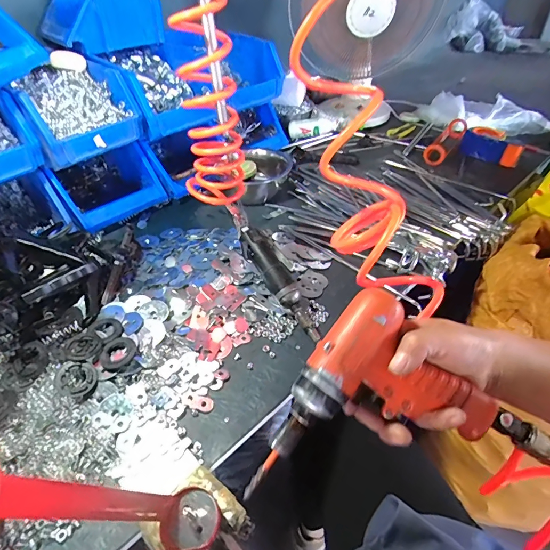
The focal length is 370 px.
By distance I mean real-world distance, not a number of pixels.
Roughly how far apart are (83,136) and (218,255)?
1.136 feet

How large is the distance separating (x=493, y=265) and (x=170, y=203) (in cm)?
69.0

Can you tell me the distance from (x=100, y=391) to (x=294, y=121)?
0.932 m

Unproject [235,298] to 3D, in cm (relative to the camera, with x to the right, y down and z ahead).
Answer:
(-6.5, 3.8, 60.8)

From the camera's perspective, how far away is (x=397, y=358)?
27.6cm

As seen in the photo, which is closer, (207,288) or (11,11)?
(207,288)

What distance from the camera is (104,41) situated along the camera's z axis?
818 millimetres

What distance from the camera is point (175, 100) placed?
2.952ft

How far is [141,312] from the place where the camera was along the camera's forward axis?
0.571 metres

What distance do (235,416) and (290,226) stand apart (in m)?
0.422

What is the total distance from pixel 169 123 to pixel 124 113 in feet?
0.296

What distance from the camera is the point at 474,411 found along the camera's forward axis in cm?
29.1

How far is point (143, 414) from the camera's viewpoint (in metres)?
0.463

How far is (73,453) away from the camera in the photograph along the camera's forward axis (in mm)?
426

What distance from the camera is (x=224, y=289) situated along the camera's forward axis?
61.9cm

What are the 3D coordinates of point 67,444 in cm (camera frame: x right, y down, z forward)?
(-24.0, 19.6, 43.3)

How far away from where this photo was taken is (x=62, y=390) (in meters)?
0.466

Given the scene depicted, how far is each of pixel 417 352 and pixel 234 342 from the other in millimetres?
329

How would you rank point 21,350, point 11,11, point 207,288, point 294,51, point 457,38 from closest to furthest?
point 294,51 < point 21,350 < point 207,288 < point 11,11 < point 457,38

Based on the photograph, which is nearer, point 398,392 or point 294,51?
point 398,392

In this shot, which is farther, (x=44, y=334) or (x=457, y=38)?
(x=457, y=38)

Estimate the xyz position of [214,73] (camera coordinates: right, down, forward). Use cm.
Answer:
(-7.7, -25.7, 47.6)

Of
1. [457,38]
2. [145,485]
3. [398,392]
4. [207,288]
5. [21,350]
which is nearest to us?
[398,392]
